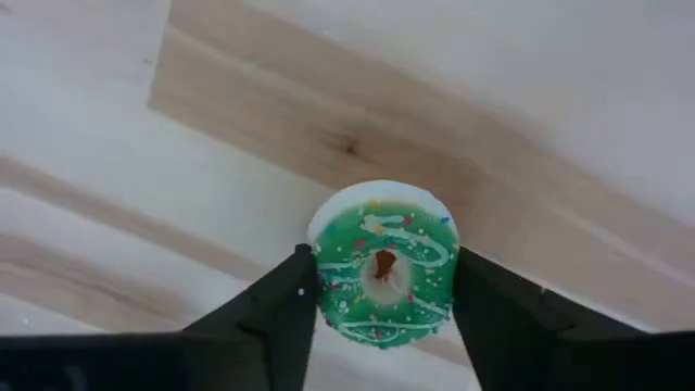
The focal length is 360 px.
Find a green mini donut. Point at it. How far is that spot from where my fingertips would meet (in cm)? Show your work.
Where the fingertips would meet: pixel (384, 261), depth ≈ 10.9 cm
Green mini donut: pixel (384, 243), depth ≈ 8.9 cm
Forward = object depth - fingertip depth = 8.9 - 10.9 = -2.0 cm
Right of the fingertips ≈ -0.2 cm
Down from the fingertips ≈ -0.8 cm
Distance = √(forward² + right² + down²) = √((-2.0)² + (-0.2)² + (-0.8)²) = 2.2 cm
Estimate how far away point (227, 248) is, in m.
0.11
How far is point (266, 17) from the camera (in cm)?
8.8
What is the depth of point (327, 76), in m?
0.09
